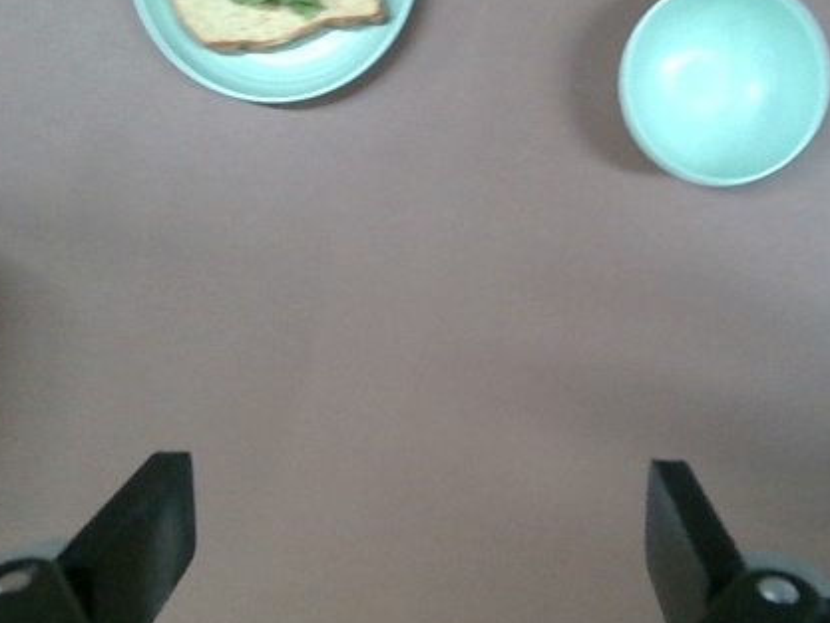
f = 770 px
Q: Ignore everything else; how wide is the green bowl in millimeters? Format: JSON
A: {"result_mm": 138}
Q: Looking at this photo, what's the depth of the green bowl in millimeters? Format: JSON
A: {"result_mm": 547}
